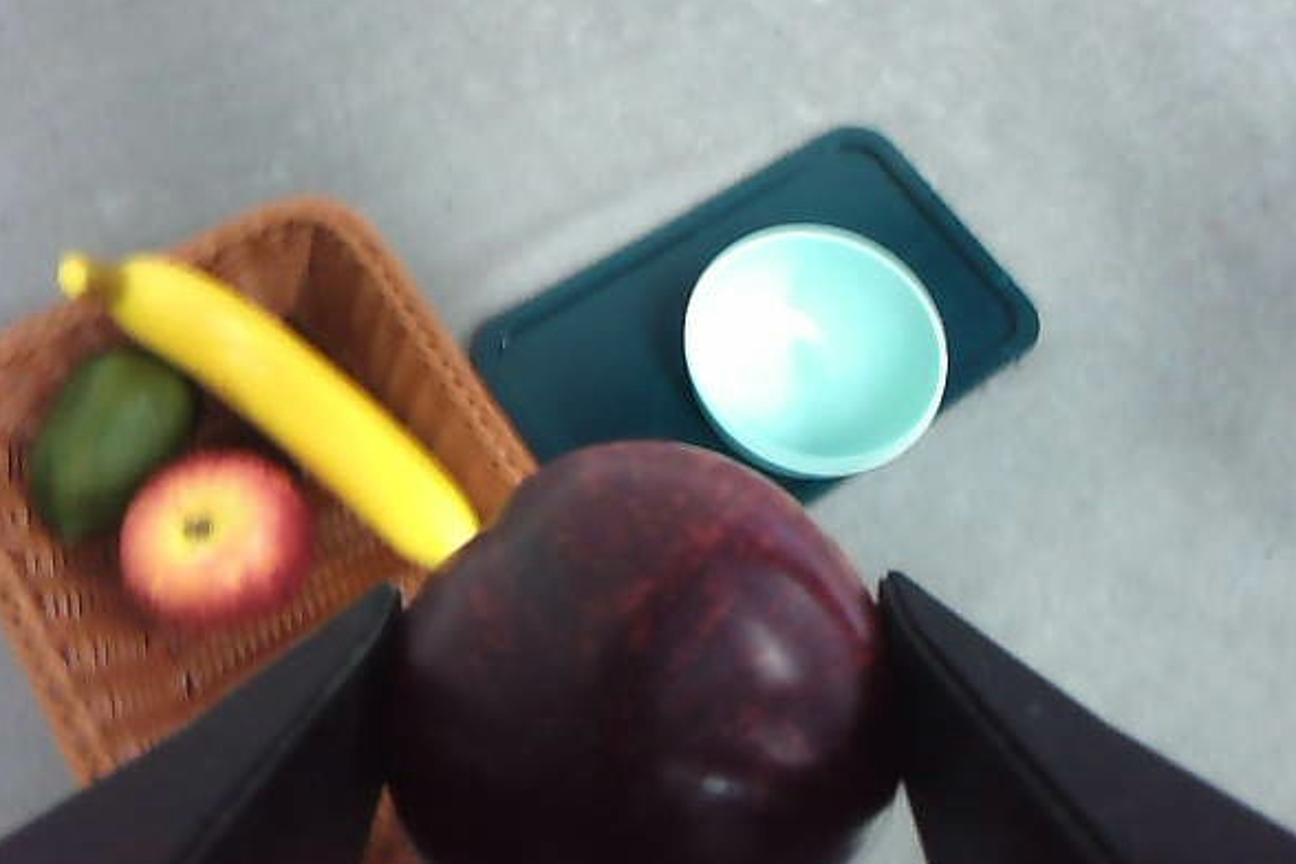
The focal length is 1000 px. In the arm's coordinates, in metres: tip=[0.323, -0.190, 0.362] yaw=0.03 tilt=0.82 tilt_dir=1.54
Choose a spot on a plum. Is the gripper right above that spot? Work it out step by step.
Plum: pixel (644, 671)
Where the gripper would land: (652, 607)
Gap right in the picture ≈ -0.002 m
Gap up in the picture ≈ -0.012 m
Picture right, in the arm's axes = (cos(yaw), sin(yaw)) = (cos(0.03), sin(0.03)) = (1.000, 0.030)
Picture up, in the arm's axes = (-sin(yaw), cos(yaw)) = (-0.030, 1.000)
Move = gap right · picture right + gap up · picture up = -0.002 · (1.000, 0.030) + (-0.012) · (-0.030, 1.000) = (-0.002, -0.012) m
New position = tip + move = (0.323, -0.190) + (-0.002, -0.012) = (0.321, -0.202) m
Distance to move = √((-0.002)² + (-0.012)²) = 0.012 m
Lined up (within 0.02 m)? 0.012 < 0.02, so yes
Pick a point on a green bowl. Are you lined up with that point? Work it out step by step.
Green bowl: pixel (816, 351)
Where the gripper would land: (652, 607)
Gap right in the picture ≈ 0.105 m
Gap up in the picture ≈ 0.205 m
Picture right, in the arm's axes = (cos(yaw), sin(yaw)) = (cos(0.03), sin(0.03)) = (1.000, 0.030)
Picture up, in the arm's axes = (-sin(yaw), cos(yaw)) = (-0.030, 1.000)
Move = gap right · picture right + gap up · picture up = 0.105 · (1.000, 0.030) + 0.205 · (-0.030, 1.000) = (0.099, 0.208) m
New position = tip + move = (0.323, -0.190) + (0.099, 0.208) = (0.422, 0.018) m
Distance to move = √(0.099² + 0.208²) = 0.230 m
Lined up (within 0.02 m)? 0.230 ≥ 0.02, so no
